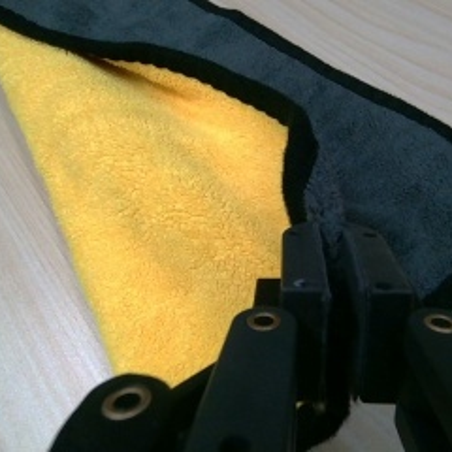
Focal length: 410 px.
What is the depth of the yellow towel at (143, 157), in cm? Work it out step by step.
Physical size ≈ 9.8 cm
Endpoints: (52, 201), (251, 107)
Size in the image = √((251 − 52)² + (201 − 107)²) = 220 px
Depth = focal length × physical size / size in the image = 410 × 9.8 / 220 = 18.3 cm
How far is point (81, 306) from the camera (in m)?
0.16
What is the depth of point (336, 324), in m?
0.09
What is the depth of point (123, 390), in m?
0.06
